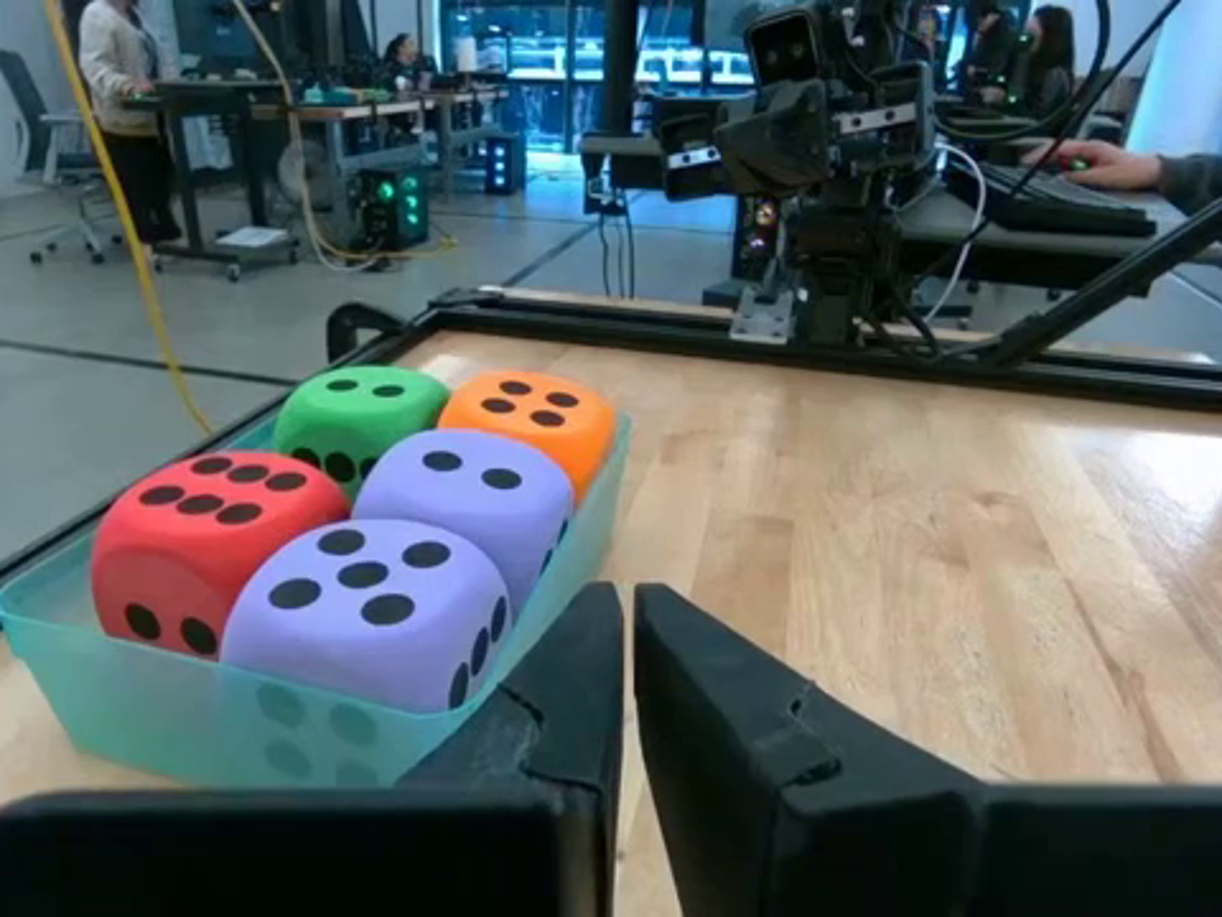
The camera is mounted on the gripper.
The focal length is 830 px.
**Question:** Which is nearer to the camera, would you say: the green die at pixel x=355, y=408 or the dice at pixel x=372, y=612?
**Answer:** dice

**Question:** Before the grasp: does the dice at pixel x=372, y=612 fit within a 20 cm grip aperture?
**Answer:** Yes.

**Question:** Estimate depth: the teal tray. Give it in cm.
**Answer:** 27.6

